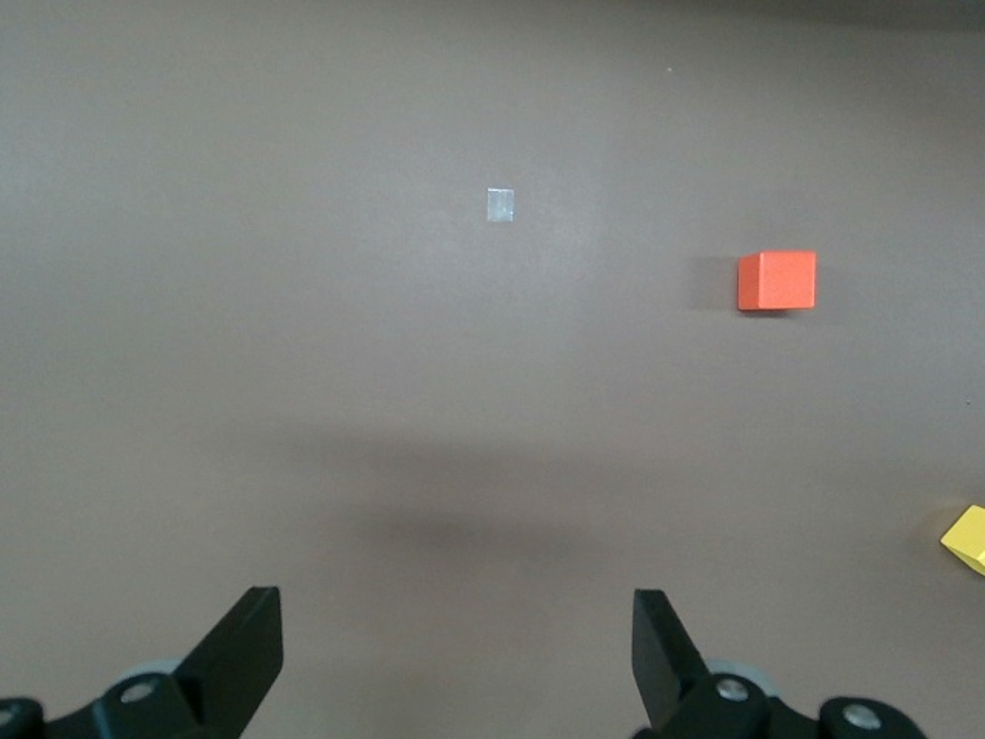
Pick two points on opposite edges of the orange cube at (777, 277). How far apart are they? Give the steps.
Real span: about 4.9 cm
Edges: (777, 251), (777, 308)
Span in the image = 308 - 251 = 57 px
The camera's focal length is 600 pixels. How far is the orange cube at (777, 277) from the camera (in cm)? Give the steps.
Depth = focal length * real span / span in the image = 600 * 4.9 / 57 = 51.6 cm
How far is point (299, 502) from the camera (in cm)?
57.8
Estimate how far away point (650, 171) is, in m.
0.55
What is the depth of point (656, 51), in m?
0.54
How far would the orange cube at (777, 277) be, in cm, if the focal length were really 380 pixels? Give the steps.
Depth = focal length * real span / span in the image = 380 * 4.9 / 57 = 32.7 cm
